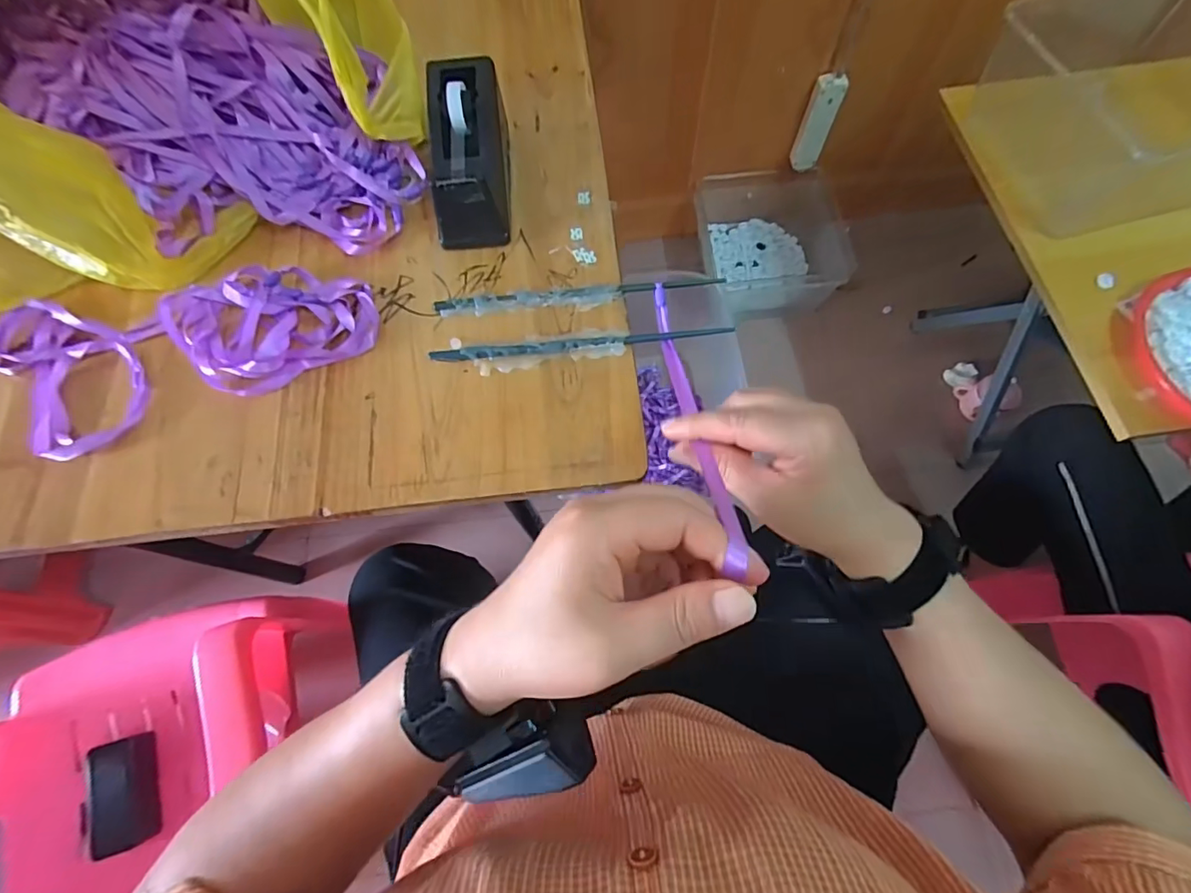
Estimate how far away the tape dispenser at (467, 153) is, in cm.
44.8
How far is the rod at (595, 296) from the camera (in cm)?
42.8
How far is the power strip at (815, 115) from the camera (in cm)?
107.5
